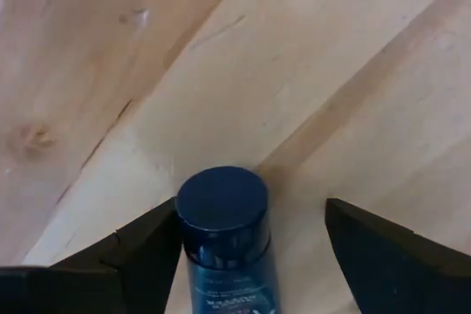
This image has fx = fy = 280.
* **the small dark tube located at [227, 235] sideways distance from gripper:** left by 1 centimeter
